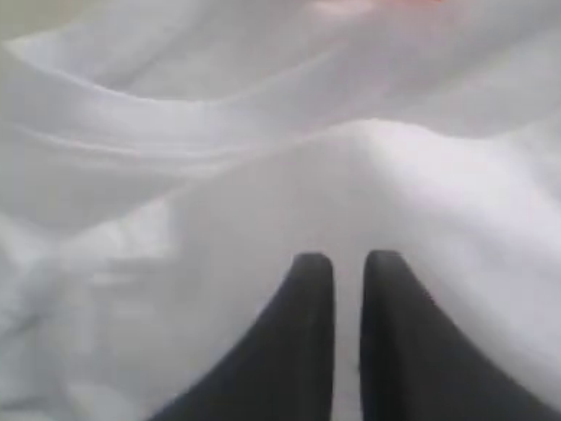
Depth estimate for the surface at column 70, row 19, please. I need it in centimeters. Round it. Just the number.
22

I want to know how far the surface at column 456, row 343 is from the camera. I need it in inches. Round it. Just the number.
3

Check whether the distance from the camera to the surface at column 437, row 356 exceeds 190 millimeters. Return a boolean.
False

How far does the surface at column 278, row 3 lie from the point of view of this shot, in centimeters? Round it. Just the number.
21

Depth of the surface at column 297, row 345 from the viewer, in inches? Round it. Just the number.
4

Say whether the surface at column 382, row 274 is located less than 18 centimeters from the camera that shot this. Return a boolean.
True

